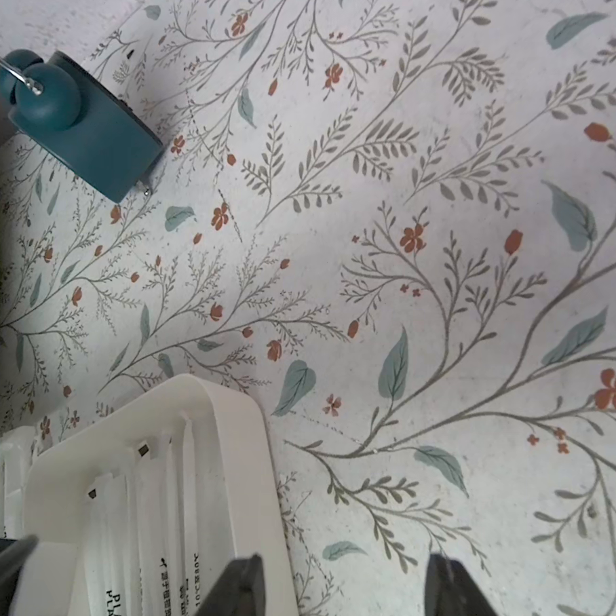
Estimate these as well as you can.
| grip width for the teal alarm clock | 5.3 cm. |
| viewer distance to the teal alarm clock | 28.6 cm. |
| the floral cloth at (567,222) distance to camera | 18.6 cm. |
